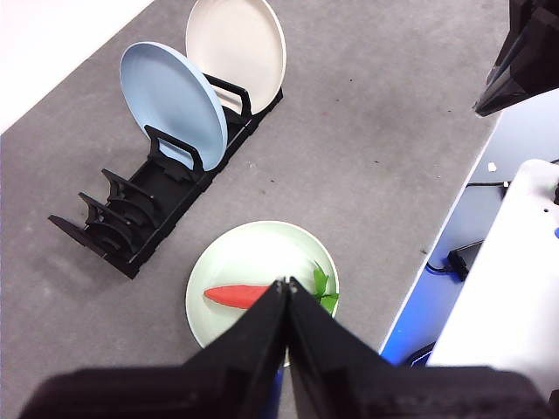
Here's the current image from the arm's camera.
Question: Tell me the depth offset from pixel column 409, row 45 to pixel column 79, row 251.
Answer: -0.137 meters

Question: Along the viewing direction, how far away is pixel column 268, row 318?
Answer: 0.100 meters

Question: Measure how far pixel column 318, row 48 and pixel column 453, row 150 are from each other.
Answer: 0.341 meters

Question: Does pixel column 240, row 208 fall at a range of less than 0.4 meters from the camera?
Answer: no

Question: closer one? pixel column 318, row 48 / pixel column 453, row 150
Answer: pixel column 453, row 150

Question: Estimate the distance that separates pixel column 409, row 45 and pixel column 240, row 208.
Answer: 0.451 meters

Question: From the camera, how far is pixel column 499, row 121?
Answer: 0.635 meters

